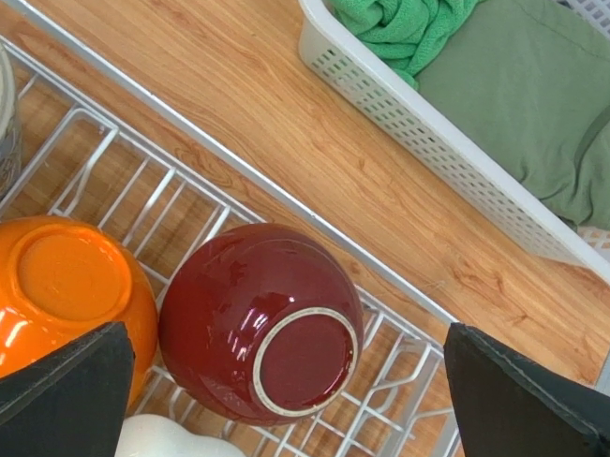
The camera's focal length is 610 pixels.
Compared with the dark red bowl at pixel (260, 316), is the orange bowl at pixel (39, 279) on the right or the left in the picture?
left
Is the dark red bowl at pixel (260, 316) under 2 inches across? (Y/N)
N
